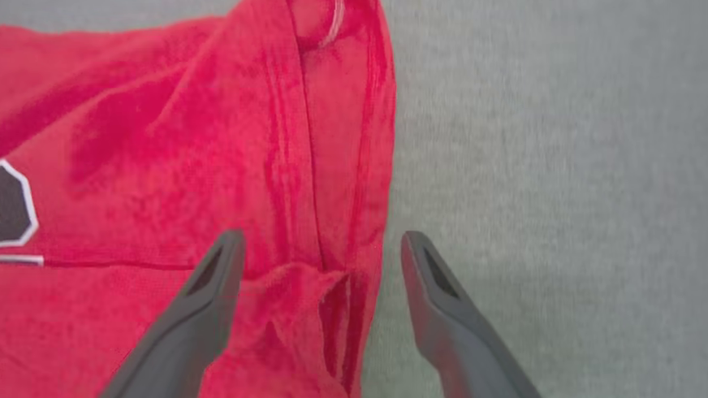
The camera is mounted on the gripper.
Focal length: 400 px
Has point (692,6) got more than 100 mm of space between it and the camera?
Yes

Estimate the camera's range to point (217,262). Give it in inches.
I'd estimate 3.6 in.

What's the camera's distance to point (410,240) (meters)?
Around 0.104 m.

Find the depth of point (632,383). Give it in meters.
Roughly 0.176 m.

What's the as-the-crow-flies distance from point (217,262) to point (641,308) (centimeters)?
I get 18.2 cm.

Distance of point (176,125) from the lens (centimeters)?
I'd estimate 19.2 cm.

